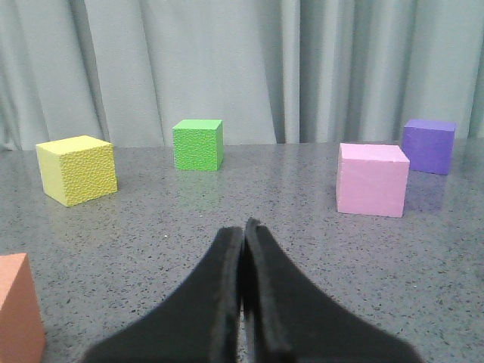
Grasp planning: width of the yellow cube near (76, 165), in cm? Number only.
8.1
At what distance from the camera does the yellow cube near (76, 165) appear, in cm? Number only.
40.2
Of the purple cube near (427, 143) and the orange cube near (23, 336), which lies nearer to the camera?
orange cube
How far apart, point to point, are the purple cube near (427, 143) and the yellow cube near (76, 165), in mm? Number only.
433
